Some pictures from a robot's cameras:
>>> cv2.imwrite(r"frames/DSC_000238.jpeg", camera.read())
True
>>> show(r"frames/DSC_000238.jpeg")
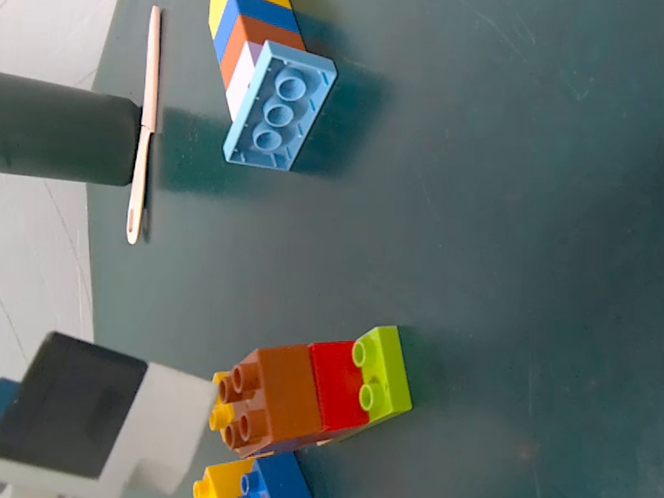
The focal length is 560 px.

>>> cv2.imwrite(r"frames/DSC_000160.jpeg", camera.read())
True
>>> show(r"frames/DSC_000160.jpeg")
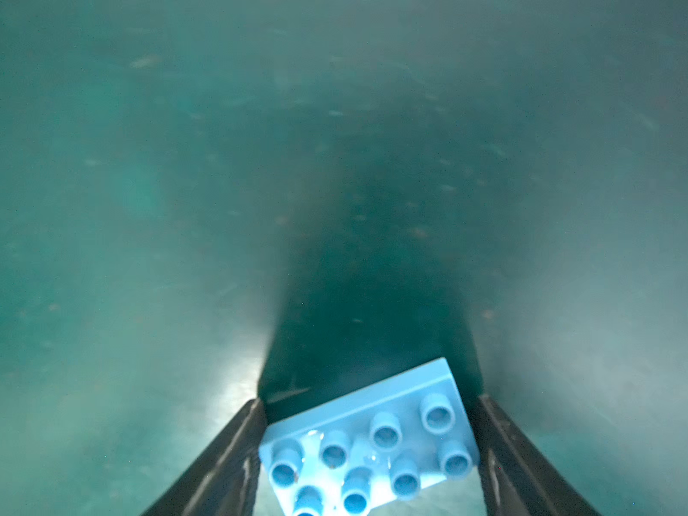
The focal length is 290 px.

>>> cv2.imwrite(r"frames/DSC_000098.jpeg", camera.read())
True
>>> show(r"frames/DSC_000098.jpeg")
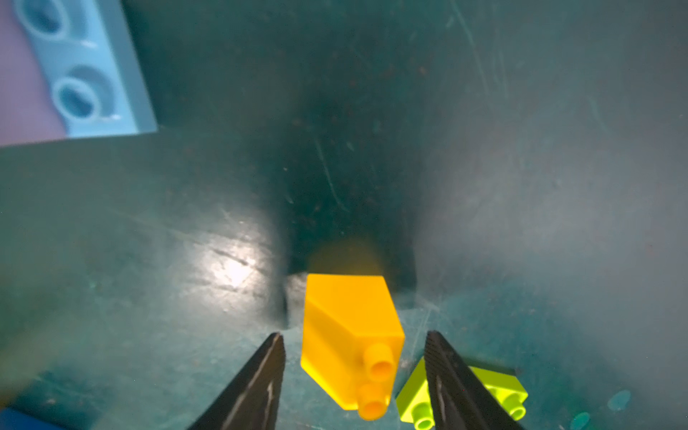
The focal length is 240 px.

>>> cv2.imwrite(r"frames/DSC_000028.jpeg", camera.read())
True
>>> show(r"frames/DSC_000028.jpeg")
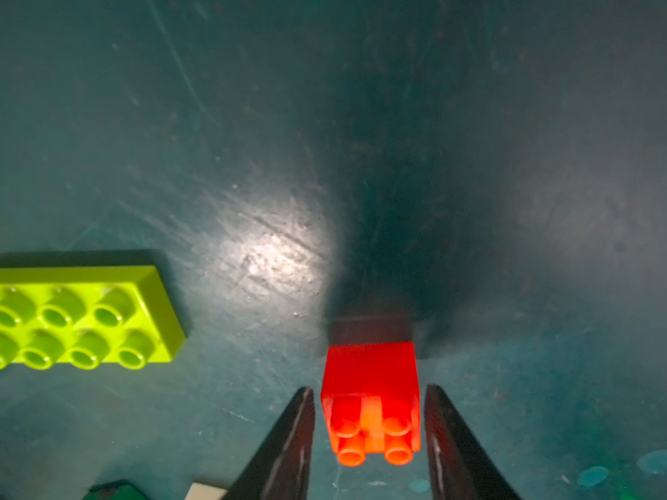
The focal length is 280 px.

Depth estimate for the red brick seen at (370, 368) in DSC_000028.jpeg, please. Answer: 9.4 centimeters
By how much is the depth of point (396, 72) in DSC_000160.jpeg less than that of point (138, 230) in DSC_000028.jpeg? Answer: 2.1 centimeters
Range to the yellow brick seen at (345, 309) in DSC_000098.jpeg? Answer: 8.0 centimeters
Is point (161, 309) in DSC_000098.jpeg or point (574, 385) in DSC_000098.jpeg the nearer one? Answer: Point (161, 309) in DSC_000098.jpeg
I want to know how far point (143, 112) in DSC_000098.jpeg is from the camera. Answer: 6.8 centimeters
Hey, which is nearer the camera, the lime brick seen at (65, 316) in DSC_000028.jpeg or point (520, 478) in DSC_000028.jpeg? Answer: The lime brick seen at (65, 316) in DSC_000028.jpeg
